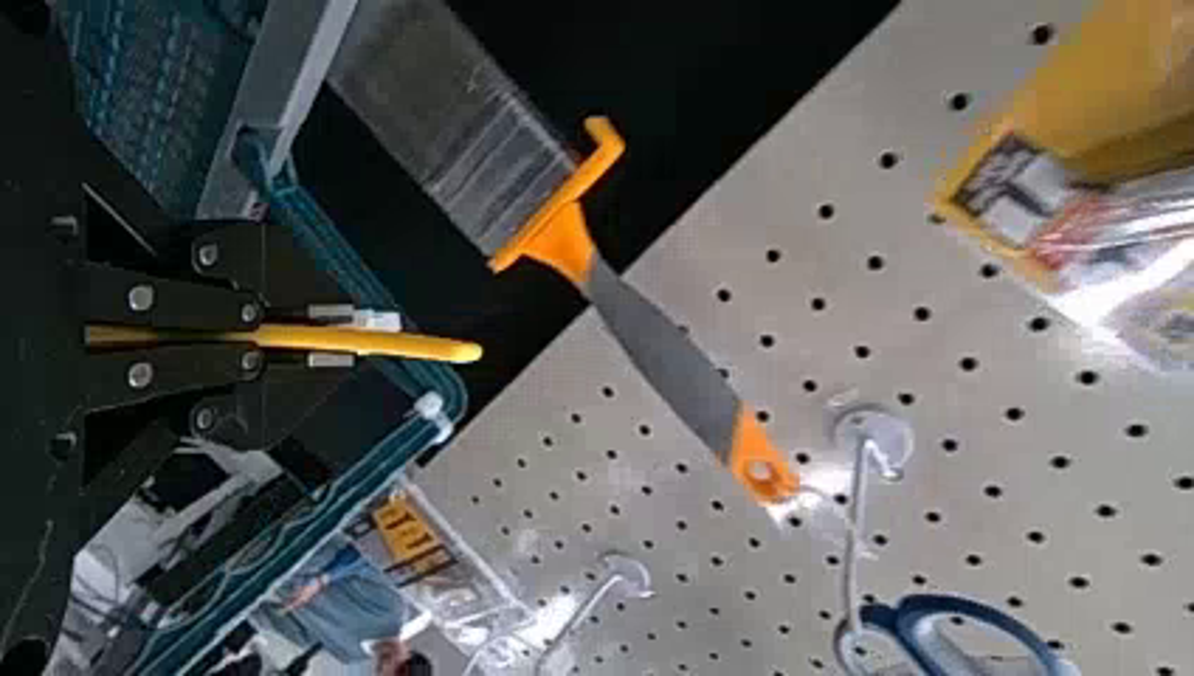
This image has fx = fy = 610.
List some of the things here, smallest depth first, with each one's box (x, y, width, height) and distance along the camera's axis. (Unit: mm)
- orange and gray scraper: [329, 0, 468, 504], 207 mm
- blue-handled scissors: [834, 594, 245, 82], 208 mm
- white metal hook: [834, 406, 78, 228], 277 mm
- white metal hook: [535, 552, 118, 124], 379 mm

